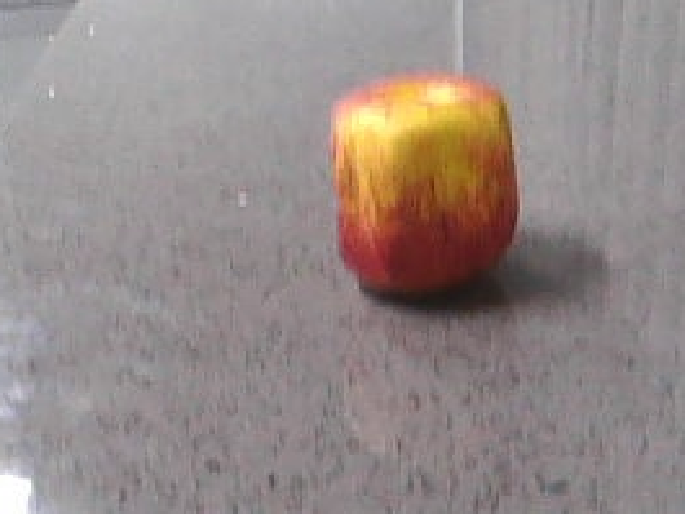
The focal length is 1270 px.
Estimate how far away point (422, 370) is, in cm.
39.4
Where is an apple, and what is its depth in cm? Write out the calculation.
Pixel: (422, 143)
Edge pixels: (416, 74), (434, 291)
Apparent size = √((434 - 416)² + (291 - 74)²) = 218 px
True size ≈ 7.5 cm
Distance = focal length × true size / apparent size = 1270 × 7.5 / 218 = 43.7 cm
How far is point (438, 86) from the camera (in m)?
0.431
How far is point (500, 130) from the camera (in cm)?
41.3
